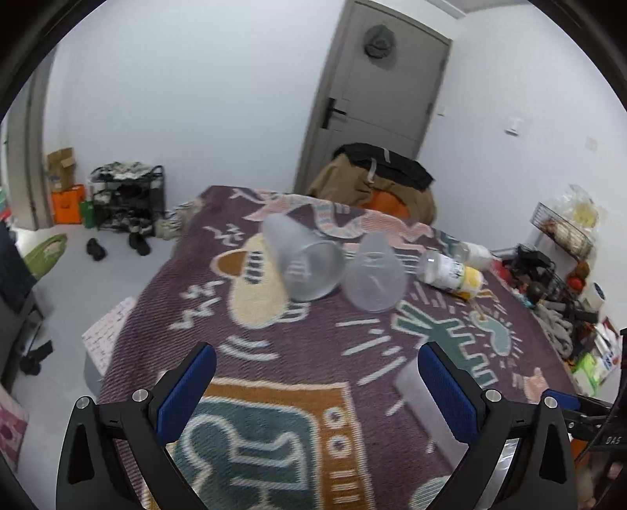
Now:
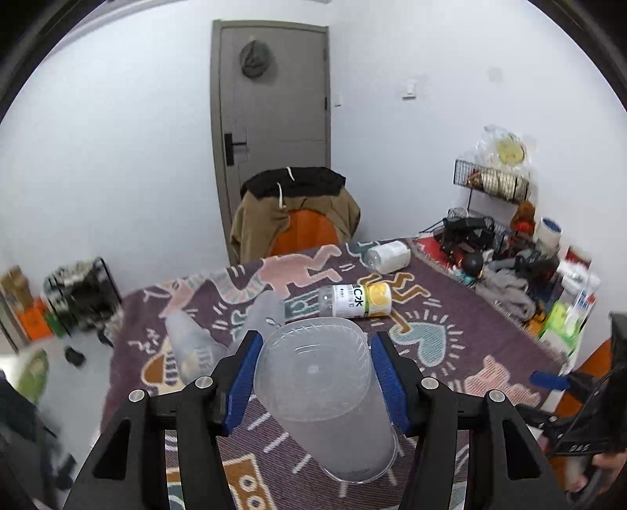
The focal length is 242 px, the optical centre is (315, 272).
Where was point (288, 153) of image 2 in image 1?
[379, 139]
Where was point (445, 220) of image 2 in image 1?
[517, 248]
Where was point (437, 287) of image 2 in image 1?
[504, 299]
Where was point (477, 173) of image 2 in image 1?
[553, 221]
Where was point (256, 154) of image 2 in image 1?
[351, 127]
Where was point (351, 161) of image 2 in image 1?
[437, 169]
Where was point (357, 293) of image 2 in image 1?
[457, 267]
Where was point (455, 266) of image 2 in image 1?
[517, 289]
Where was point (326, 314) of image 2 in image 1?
[422, 277]
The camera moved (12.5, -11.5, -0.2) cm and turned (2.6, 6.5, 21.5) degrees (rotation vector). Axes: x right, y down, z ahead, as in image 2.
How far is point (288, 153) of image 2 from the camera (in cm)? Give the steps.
Same point in image 1: (379, 139)
Lens distortion: too large to triangulate
Estimated depth ~ 162.5 cm
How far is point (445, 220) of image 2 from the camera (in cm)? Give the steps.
Same point in image 1: (517, 248)
Lens distortion: too large to triangulate
Estimated depth ~ 63.6 cm
